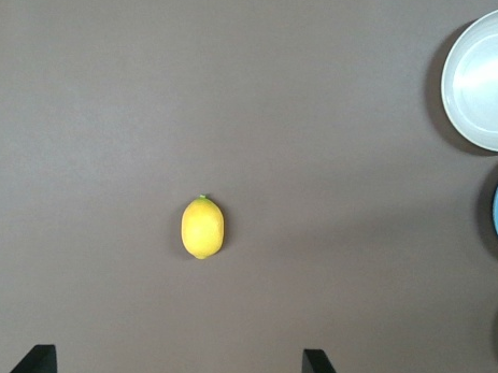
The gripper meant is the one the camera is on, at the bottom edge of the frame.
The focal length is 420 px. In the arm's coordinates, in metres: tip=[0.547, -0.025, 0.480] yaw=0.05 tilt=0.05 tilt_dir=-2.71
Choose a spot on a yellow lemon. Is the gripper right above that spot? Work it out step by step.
Yellow lemon: pixel (204, 228)
Going straight down, the gripper lands at: (213, 224)
Error right in the picture: about -0.012 m
Error up in the picture: about -0.005 m
Picture right, in the arm's axes = (cos(yaw), sin(yaw)) = (cos(0.05), sin(0.05)) = (0.999, 0.050)
Picture up, in the arm's axes = (-sin(yaw), cos(yaw)) = (-0.050, 0.999)
Move = error right * picture right + error up * picture up = -0.012 * (0.999, 0.050) + (-0.005) * (-0.050, 0.999) = (-0.012, -0.006) m
Target = tip + move = (0.547, -0.025) + (-0.012, -0.006) = (0.535, -0.031) m
Length of the move = sqrt((-0.012)^2 + (-0.006)^2) = 0.013 m
Lined up (within 0.02 m)? 0.013 < 0.02, so yes
